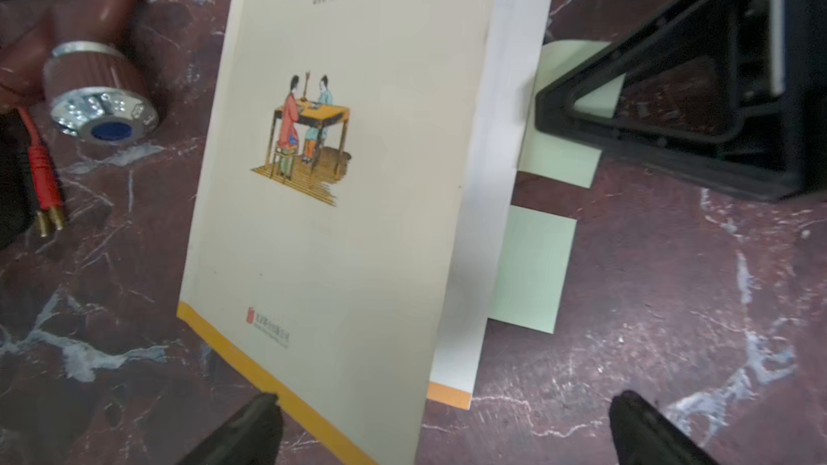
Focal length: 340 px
Can you confirm the book at (355, 98) lies to the right of the end effector? Answer yes or no.
Answer:
no
How far does the TCP still need to travel forward to reach the level of the pale green paper sticky note at (539, 234) in m? No need to be exact.
Answer:
0.08m more.
How far apart sideways are the gripper tips and the pale green paper sticky note at (539, 234), and in what direction in m? No need to be exact.
Answer:
0.04m right, approximately.
Would moving the gripper 0.17m in its pointing direction leave it still before the book at (355, 98)? Answer yes or no.
Answer:
no
